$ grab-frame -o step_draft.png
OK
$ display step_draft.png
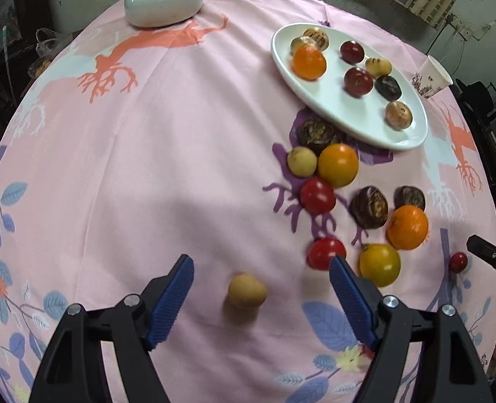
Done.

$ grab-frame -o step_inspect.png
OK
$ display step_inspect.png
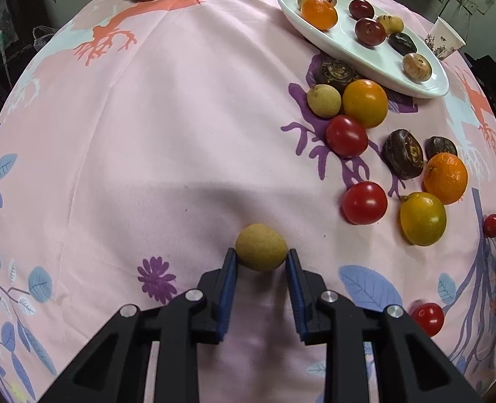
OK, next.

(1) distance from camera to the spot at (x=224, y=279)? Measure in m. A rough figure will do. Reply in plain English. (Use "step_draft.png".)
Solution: The estimated depth of the spot at (x=224, y=279) from the camera is 0.17 metres.
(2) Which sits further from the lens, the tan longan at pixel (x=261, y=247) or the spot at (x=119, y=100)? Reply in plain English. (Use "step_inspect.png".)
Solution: Given the spot at (x=119, y=100) and the tan longan at pixel (x=261, y=247), the farther one from the lens is the spot at (x=119, y=100).
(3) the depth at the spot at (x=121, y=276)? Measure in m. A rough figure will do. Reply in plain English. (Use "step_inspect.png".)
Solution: The camera is separated from the spot at (x=121, y=276) by 0.12 metres.
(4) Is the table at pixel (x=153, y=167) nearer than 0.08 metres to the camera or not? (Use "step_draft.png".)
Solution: no
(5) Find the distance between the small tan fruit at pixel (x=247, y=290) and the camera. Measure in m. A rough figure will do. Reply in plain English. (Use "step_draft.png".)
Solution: The distance from the camera to the small tan fruit at pixel (x=247, y=290) is 0.15 metres.
